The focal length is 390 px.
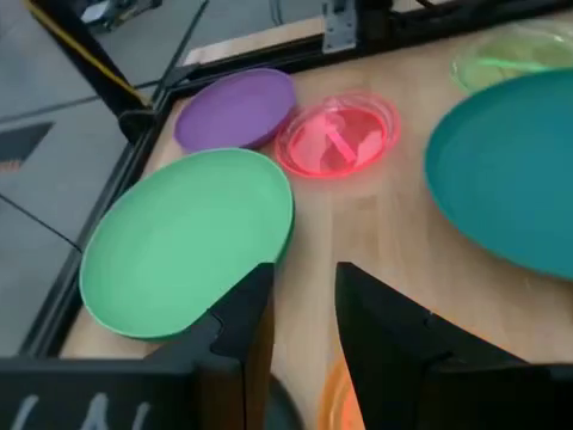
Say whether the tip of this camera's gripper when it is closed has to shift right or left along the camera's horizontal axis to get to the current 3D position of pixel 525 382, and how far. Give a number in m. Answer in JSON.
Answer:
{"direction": "right", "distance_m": 0.019}

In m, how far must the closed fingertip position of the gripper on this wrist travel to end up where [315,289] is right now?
0.271

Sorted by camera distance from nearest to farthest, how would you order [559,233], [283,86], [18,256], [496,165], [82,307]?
[559,233] < [496,165] < [82,307] < [283,86] < [18,256]

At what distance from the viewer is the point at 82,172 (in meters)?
2.436

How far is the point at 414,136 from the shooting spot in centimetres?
46.4

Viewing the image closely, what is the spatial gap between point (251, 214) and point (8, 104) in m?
4.257

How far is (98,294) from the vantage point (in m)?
0.411

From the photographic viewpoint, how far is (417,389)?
6.1 cm

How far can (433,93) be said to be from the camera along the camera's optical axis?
1.654 feet

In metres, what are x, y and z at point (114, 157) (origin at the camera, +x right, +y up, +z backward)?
(-1.114, 0.374, -2.445)

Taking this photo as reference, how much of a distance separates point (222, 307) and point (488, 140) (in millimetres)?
424

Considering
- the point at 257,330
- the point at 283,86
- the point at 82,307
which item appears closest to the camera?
the point at 257,330

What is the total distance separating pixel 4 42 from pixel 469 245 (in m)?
6.639

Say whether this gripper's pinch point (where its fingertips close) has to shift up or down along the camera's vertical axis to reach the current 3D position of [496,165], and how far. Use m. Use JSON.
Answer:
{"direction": "up", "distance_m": 0.070}

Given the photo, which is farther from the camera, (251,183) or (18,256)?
(18,256)

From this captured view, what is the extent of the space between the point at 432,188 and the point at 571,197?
0.119 meters

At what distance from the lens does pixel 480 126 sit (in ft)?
1.413

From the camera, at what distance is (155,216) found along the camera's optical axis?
489mm

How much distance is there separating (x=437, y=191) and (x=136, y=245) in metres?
0.346

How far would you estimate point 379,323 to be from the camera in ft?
0.244

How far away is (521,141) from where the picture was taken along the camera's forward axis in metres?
0.407

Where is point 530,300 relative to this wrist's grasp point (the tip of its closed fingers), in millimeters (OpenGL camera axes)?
(187, -48, -202)

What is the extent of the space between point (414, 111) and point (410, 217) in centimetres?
17.0

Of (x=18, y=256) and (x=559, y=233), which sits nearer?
(x=559, y=233)

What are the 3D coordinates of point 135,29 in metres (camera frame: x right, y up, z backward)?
(-1.550, 1.902, -3.888)

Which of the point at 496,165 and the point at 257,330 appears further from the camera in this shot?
the point at 496,165

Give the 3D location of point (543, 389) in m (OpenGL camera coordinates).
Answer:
(0.024, -0.017, -0.037)
